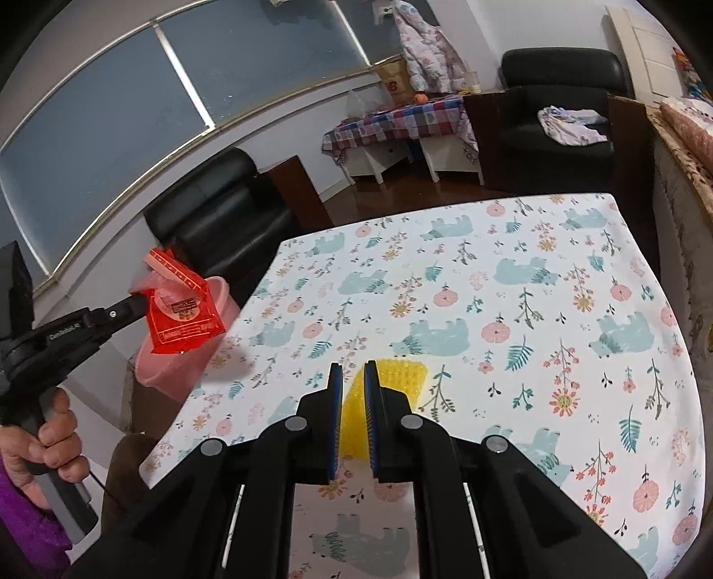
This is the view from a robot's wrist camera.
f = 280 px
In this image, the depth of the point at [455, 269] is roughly 26.6 cm.
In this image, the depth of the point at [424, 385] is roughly 19.2 cm.
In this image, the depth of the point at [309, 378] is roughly 24.3 cm.
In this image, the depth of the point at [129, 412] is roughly 116.7 cm.
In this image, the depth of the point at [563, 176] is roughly 83.9 cm.
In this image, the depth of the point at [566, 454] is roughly 10.8 cm.
